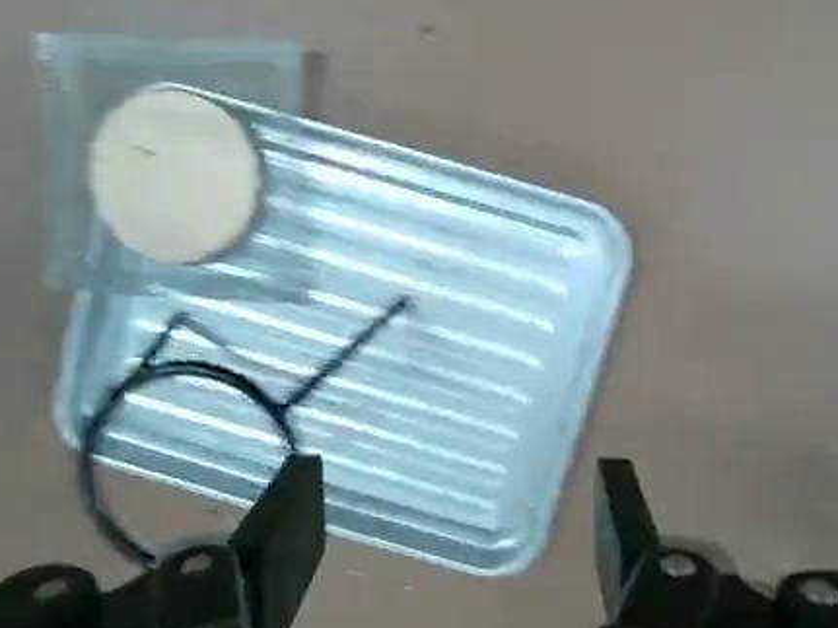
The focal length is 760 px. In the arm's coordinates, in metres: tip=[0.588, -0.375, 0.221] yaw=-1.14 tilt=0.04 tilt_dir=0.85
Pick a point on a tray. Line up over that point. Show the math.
Tray: pixel (481, 352)
Going straight down, the gripper lands at: (499, 305)
Offset right in the image ≈ -0.009 m
Offset up in the image ≈ -0.024 m
Image right, in the arm's axes = (cos(yaw), sin(yaw)) = (cos(-1.14), sin(-1.14)) = (0.418, -0.909)
Image up, in the arm's axes = (-sin(yaw), cos(yaw)) = (0.909, 0.418)
Move = offset right × image right + offset up × image up = -0.009 × (0.418, -0.909) + (-0.024) × (0.909, 0.418) = (-0.026, -0.002) m
Target = tip + move = (0.588, -0.375) + (-0.026, -0.002) = (0.562, -0.377) m
Distance to move = √((-0.026)² + (-0.002)²) = 0.026 m
Lined up to begin with (within 0.02 m)? 0.026 ≥ 0.02, so no
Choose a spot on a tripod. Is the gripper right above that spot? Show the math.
Tripod: pixel (189, 368)
Going straight down, the gripper lands at: (499, 305)
Offset right in the image ≈ -0.159 m
Offset up in the image ≈ -0.033 m
Image right, in the arm's axes = (cos(yaw), sin(yaw)) = (cos(-1.14), sin(-1.14)) = (0.418, -0.909)
Image up, in the arm's axes = (-sin(yaw), cos(yaw)) = (0.909, 0.418)
Move = offset right × image right + offset up × image up = -0.159 × (0.418, -0.909) + (-0.033) × (0.909, 0.418) = (-0.096, 0.131) m
Target = tip + move = (0.588, -0.375) + (-0.096, 0.131) = (0.492, -0.244) m
Distance to move = √((-0.096)² + 0.131²) = 0.162 m
Lined up (within 0.02 m)? 0.162 ≥ 0.02, so no
